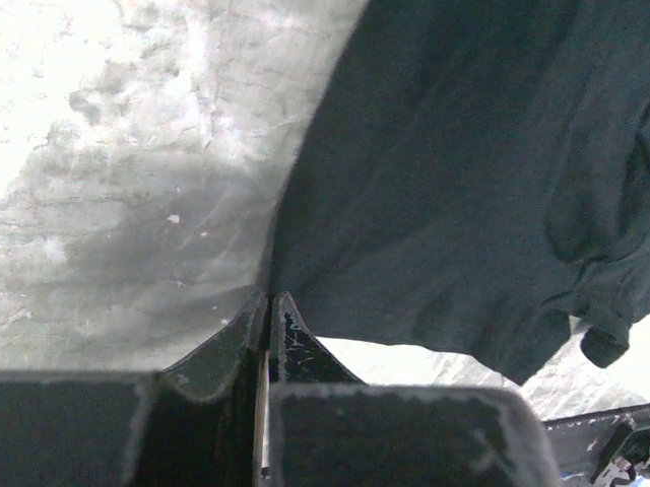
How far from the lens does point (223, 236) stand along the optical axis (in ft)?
0.464

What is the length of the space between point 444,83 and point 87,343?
149 mm

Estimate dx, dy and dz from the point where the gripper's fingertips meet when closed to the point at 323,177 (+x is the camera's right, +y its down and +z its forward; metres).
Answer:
(0.017, -0.041, 0.002)

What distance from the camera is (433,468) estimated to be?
3.1 centimetres

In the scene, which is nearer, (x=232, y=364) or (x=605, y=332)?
(x=232, y=364)

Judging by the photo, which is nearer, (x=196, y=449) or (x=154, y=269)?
(x=196, y=449)

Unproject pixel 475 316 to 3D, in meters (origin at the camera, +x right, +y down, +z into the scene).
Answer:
(0.075, 0.036, 0.225)

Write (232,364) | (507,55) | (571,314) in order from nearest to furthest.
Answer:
(232,364) < (507,55) < (571,314)

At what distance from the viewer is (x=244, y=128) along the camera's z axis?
0.129 meters

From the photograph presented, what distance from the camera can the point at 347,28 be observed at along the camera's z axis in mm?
132

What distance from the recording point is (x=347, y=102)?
14.3cm

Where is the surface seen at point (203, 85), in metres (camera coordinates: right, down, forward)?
(-0.034, -0.044, 0.119)

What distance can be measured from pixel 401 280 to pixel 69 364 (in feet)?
0.424

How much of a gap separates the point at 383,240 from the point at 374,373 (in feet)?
0.238

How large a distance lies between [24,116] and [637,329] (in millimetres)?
387

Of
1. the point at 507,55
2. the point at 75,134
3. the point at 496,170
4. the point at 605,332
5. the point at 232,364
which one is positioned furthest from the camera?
the point at 605,332

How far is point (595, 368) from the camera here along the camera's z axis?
0.329 meters

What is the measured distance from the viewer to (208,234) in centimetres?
13.8

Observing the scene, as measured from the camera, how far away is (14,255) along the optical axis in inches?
4.45

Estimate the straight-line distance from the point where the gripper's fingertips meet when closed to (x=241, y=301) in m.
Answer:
0.015

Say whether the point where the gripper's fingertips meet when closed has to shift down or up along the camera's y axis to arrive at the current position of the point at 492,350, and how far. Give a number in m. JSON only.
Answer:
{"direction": "down", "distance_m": 0.039}

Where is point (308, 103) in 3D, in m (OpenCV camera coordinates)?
(-0.005, -0.043, 0.136)

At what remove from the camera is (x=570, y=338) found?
284mm

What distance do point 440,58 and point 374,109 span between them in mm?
29

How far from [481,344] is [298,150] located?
0.157m

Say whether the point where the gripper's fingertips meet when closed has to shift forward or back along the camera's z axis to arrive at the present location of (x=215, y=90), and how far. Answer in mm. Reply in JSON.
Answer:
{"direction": "back", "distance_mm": 27}

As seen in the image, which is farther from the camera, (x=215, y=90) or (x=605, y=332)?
(x=605, y=332)
